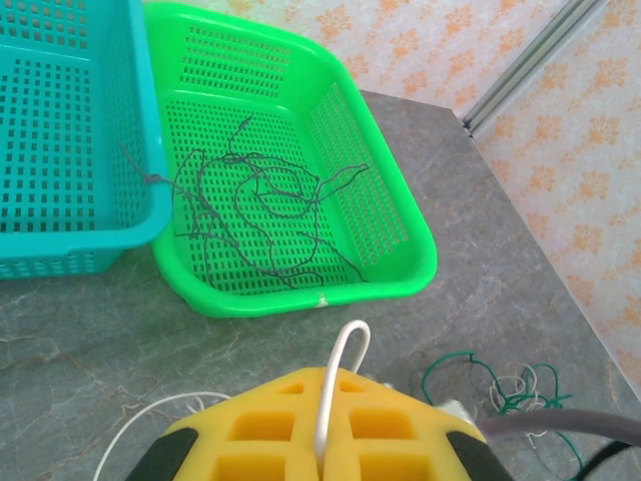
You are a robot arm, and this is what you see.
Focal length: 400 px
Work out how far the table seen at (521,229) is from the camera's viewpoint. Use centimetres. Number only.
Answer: 68
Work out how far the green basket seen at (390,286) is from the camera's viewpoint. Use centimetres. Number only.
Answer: 34
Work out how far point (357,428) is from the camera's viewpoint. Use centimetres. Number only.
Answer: 7
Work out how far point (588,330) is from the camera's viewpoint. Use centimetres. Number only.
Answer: 60
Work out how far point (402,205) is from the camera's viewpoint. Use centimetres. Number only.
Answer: 42
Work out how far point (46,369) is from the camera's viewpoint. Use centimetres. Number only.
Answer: 28
